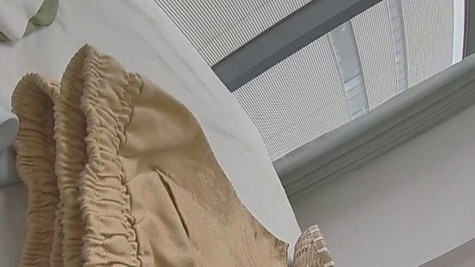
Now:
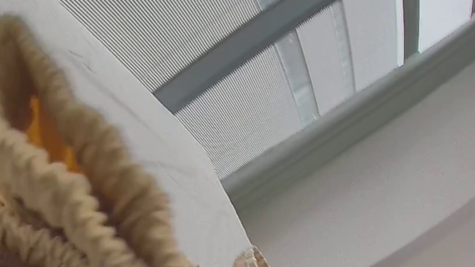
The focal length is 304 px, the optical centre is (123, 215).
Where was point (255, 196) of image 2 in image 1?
[303, 184]
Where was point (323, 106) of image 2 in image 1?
[374, 100]
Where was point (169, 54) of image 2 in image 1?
[225, 33]
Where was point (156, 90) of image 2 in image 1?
[209, 70]
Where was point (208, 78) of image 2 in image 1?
[263, 61]
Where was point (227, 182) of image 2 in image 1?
[278, 165]
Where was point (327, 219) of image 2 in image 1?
[371, 215]
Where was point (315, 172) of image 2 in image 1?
[362, 166]
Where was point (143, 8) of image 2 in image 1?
out of view
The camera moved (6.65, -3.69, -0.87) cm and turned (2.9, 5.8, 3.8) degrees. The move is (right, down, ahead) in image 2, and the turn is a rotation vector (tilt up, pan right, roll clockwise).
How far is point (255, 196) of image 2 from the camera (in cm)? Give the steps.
Match in image 1: (303, 184)
Lens distortion: too large to triangulate
Depth ~ 194.8 cm
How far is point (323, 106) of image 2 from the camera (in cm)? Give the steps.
Match in image 1: (374, 100)
Lens distortion: too large to triangulate
Depth ~ 158.9 cm
